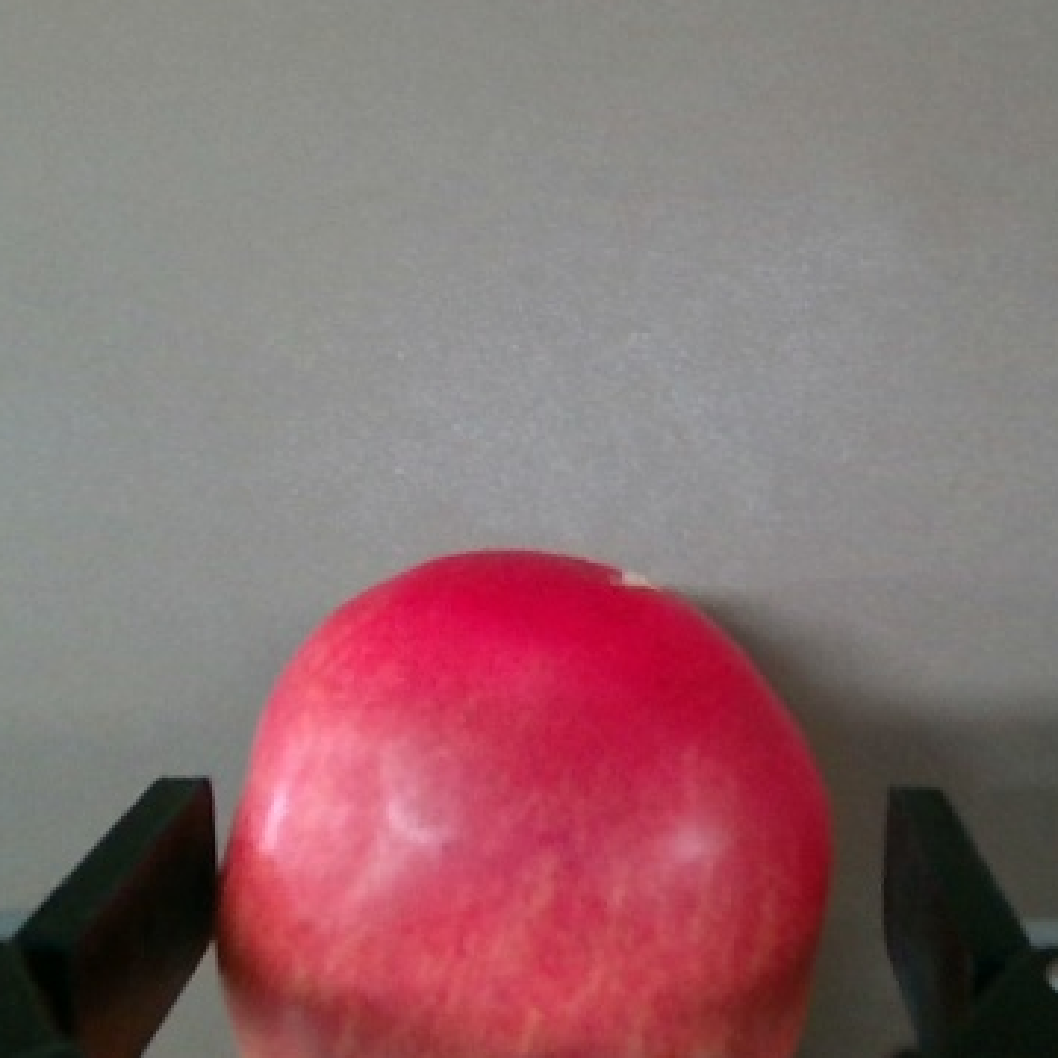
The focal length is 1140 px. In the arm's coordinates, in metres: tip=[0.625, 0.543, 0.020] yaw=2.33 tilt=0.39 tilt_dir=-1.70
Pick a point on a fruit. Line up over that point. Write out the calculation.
Fruit: pixel (526, 820)
Going straight down, the gripper lands at: (560, 811)
Gap right in the picture ~ 0.013 m (as if seen from straight overhead; perspective puts the point's pixel left of the landing spot)
Gap up in the picture ~ 0.007 m
Picture right, in the arm's axes = (cos(yaw), sin(yaw)) = (cos(2.33), sin(2.33)) = (-0.688, 0.725)
Picture up, in the arm's axes = (-sin(yaw), cos(yaw)) = (-0.725, -0.688)
Move = gap right * picture right + gap up * picture up = 0.013 * (-0.688, 0.725) + 0.007 * (-0.725, -0.688) = (-0.014, 0.005) m
Target = tip + move = (0.625, 0.543) + (-0.014, 0.005) = (0.611, 0.548) m
Distance to move = sqrt((-0.014)**2 + 0.005**2) = 0.015 m
Lined up before moving (within 0.02 m)? 0.015 < 0.02, so yes
